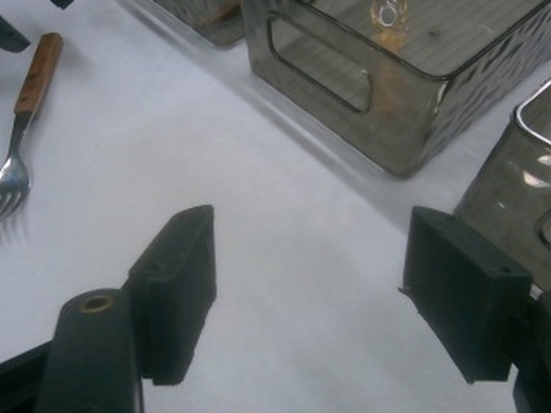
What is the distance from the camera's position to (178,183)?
235 millimetres

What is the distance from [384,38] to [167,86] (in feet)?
0.556

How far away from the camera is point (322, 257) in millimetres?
202

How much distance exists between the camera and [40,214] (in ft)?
0.752

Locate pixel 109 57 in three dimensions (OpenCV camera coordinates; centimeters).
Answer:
(-13.8, -12.4, 31.0)

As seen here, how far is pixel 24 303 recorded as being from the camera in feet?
0.652

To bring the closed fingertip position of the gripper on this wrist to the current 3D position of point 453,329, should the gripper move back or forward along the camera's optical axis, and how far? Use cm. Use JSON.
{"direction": "back", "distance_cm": 3.4}

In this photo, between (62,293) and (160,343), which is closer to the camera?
(160,343)

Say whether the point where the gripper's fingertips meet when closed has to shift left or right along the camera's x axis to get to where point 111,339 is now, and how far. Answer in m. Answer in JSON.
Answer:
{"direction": "left", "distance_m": 0.034}

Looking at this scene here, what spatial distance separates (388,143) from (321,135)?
0.053 m

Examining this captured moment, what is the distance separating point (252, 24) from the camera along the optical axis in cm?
24.5

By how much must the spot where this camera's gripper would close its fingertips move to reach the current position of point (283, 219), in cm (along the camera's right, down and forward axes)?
(-0.5, 0.1, 10.4)

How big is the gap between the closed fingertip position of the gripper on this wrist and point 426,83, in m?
0.098

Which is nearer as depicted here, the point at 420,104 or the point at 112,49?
the point at 420,104

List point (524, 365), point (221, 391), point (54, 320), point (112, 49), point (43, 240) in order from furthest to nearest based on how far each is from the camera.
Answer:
point (112, 49), point (43, 240), point (54, 320), point (221, 391), point (524, 365)

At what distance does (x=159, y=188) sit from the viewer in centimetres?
23.4

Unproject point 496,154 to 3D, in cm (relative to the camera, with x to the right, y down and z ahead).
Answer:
(9.6, -2.3, 16.0)

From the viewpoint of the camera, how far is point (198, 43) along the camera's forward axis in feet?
1.019

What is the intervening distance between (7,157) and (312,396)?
248 millimetres

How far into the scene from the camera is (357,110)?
0.213m

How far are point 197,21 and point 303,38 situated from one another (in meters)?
0.089

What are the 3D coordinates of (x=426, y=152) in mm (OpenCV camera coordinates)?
(85, -31, 211)

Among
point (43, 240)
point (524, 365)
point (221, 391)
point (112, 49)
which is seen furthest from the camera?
point (112, 49)

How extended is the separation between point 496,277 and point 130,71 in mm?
303

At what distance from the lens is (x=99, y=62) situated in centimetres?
30.7

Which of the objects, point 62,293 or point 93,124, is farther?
point 93,124
